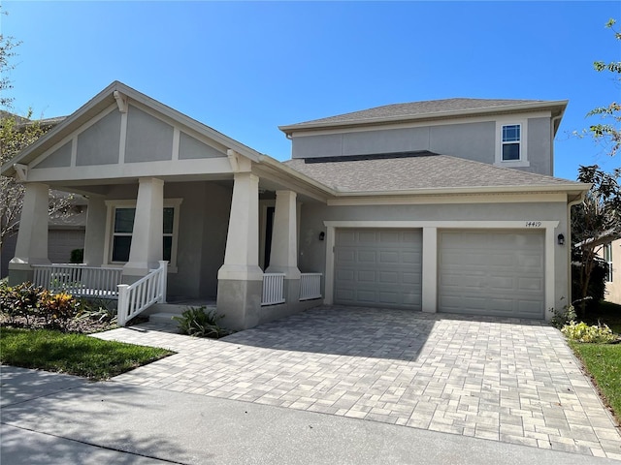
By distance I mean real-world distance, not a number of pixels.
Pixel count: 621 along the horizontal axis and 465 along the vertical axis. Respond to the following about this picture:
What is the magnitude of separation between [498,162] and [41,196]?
45.7 feet

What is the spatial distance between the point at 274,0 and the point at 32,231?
8736 millimetres

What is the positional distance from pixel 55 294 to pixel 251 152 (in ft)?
21.0

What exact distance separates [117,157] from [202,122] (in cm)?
261

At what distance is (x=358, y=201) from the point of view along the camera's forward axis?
39.5 feet

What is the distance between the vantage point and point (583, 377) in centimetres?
568

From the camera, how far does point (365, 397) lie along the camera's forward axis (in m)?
4.75

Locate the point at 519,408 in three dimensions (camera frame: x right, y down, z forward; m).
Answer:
(2.29, 1.93, 4.49)

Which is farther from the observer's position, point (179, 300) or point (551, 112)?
point (551, 112)

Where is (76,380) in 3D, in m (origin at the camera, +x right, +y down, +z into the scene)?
(-3.02, 1.91, 5.28)

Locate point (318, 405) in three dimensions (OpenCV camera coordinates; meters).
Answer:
(0.09, 1.89, 4.48)

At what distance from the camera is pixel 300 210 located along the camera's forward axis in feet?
41.5

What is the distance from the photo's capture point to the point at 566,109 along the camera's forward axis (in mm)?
13367

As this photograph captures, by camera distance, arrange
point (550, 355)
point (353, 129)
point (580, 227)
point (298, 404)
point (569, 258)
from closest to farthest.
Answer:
1. point (298, 404)
2. point (550, 355)
3. point (569, 258)
4. point (580, 227)
5. point (353, 129)

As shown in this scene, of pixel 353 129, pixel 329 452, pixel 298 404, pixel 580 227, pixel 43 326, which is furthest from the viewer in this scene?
pixel 353 129

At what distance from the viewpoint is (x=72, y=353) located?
6355mm

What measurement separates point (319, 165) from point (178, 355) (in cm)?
996

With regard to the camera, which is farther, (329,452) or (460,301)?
(460,301)

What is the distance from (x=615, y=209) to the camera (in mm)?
12062

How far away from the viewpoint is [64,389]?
4895mm

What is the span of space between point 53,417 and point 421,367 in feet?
15.2

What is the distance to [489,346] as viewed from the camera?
7.52 metres

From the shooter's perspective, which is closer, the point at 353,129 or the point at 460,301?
the point at 460,301
